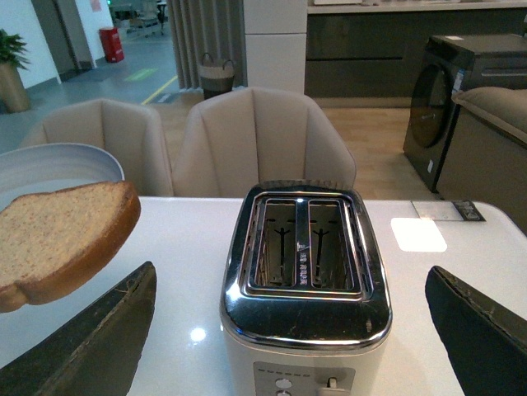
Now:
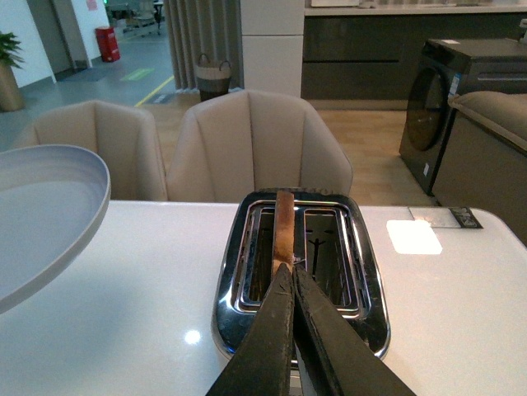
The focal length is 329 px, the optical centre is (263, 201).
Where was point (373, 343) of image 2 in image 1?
[375, 324]
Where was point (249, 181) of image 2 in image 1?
[253, 177]
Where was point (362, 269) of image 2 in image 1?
[365, 255]
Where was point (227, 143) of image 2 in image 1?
[232, 139]
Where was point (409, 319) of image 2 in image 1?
[412, 309]
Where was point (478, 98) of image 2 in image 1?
[482, 94]
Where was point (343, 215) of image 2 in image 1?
[347, 206]
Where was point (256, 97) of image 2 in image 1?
[260, 95]
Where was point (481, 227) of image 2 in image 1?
[484, 220]
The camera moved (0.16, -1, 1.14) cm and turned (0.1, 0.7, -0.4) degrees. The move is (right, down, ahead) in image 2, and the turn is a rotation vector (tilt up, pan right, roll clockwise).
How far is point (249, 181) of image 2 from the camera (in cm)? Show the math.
In image 1: (253, 177)
Lens distortion: small
Corrected for the turn = (253, 177) rotated by (-0.1, -0.7, 0.4) degrees = (249, 177)
Shift in y = 177 - 181 = -4 px, too small to triangulate
Depth ≈ 94.6 cm
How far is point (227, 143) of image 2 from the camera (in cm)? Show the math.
In image 1: (232, 139)
Lens distortion: small
Corrected for the turn = (232, 139) rotated by (-0.1, -0.7, 0.4) degrees = (228, 139)
Shift in y = 139 - 143 = -4 px, too small to triangulate
Depth ≈ 89.8 cm
